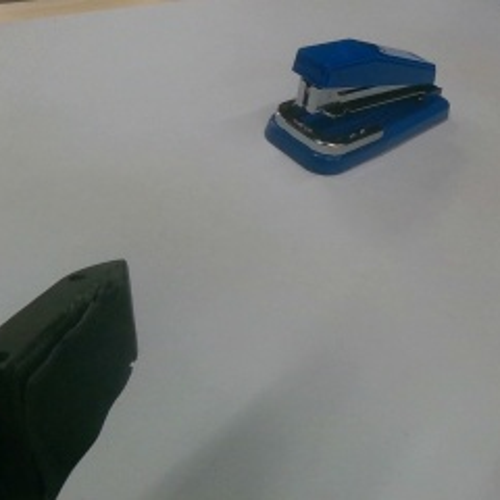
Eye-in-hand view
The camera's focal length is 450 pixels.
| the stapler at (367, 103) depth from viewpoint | 267 millimeters |
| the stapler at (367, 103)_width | 68 millimeters |
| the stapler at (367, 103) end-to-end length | 108 millimeters |
